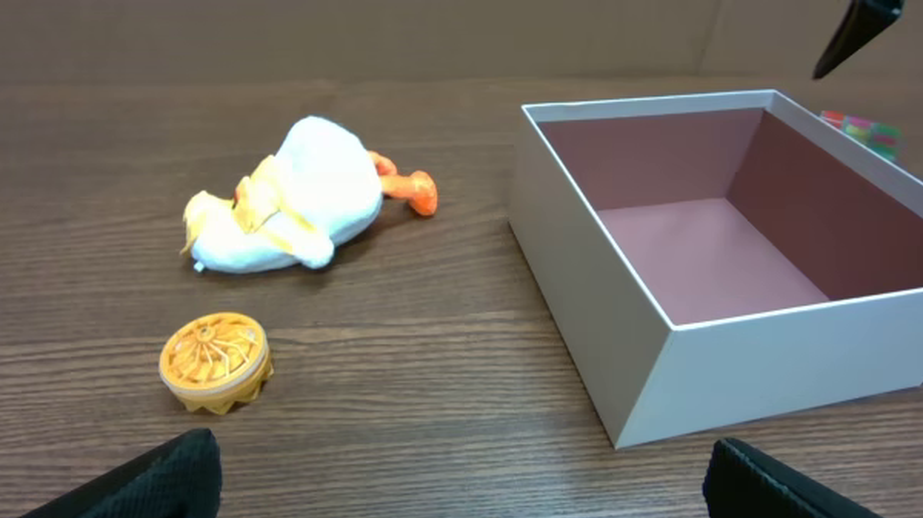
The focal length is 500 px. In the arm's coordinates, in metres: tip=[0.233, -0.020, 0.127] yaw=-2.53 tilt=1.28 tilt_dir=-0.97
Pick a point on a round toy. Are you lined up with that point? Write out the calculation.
Round toy: pixel (216, 366)
Going straight down, the gripper lands: below the picture
Gap right in the picture: about -0.118 m
Gap up in the picture: about 0.101 m
Picture right, in the arm's axes = (cos(yaw), sin(yaw)) = (cos(-2.53), sin(-2.53)) = (-0.819, -0.574)
Picture up, in the arm's axes = (-sin(yaw), cos(yaw)) = (0.574, -0.819)
Move = gap right * picture right + gap up * picture up = -0.118 * (-0.819, -0.574) + 0.101 * (0.574, -0.819) = (0.155, -0.015) m
New position = tip + move = (0.233, -0.020) + (0.155, -0.015) = (0.388, -0.035) m
Distance to move = sqrt(0.155^2 + (-0.015)^2) = 0.156 m
Lined up (within 0.02 m)? 0.156 >= 0.02, so no
